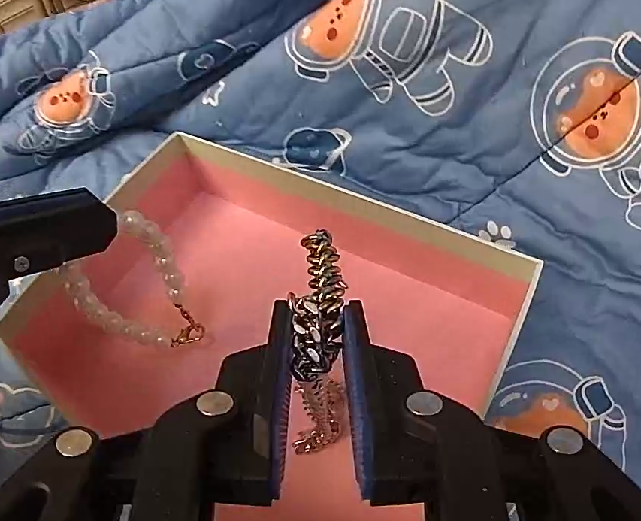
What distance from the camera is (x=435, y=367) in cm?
20.0

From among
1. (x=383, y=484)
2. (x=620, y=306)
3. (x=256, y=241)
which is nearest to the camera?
(x=383, y=484)

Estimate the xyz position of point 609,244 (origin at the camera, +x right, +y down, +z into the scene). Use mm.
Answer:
(149, -3, 205)

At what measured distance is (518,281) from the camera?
18.2 cm

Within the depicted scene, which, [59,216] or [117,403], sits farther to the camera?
[117,403]

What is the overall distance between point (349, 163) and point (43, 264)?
182mm

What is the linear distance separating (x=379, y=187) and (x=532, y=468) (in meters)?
0.206

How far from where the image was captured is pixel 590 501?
56 millimetres

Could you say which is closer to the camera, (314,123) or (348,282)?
(348,282)

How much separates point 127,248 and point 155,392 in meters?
0.081

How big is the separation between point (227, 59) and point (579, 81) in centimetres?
21.1

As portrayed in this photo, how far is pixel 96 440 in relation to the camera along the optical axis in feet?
0.233

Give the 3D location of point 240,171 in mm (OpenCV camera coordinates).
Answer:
(-41, -46, 234)

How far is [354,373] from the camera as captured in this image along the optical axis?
94 millimetres

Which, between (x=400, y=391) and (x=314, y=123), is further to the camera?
(x=314, y=123)

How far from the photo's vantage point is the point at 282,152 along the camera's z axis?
0.289 meters

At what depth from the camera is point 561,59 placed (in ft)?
0.595

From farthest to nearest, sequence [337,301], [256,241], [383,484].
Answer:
[256,241], [337,301], [383,484]

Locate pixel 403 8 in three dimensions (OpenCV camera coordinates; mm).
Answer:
(40, -117, 192)

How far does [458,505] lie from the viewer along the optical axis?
59 millimetres

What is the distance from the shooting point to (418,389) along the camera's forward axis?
9.0 cm

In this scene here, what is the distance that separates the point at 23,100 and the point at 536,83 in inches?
13.43
